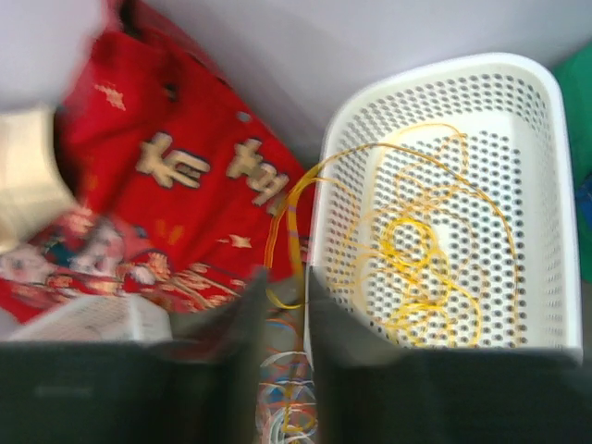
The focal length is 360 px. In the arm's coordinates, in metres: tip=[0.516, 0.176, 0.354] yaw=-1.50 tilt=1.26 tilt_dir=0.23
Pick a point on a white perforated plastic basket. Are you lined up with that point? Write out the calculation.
White perforated plastic basket: at (500, 99)
Going straight down, the gripper lands at: (411, 328)
Gap right in the image ≈ 0.131 m
Gap up in the image ≈ 0.237 m
Image right, in the arm's axes = (cos(yaw), sin(yaw)) = (cos(-1.50), sin(-1.50)) = (0.071, -0.997)
Image up, in the arm's axes = (-sin(yaw), cos(yaw)) = (0.997, 0.071)
Move = gap right × image right + gap up × image up = 0.131 × (0.071, -0.997) + 0.237 × (0.997, 0.071) = (0.246, -0.114) m
Target = tip + move = (0.516, 0.176) + (0.246, -0.114) = (0.762, 0.062) m
Distance to move = √(0.246² + (-0.114)²) = 0.271 m
Lined up (within 0.02 m)? 0.271 ≥ 0.02, so no
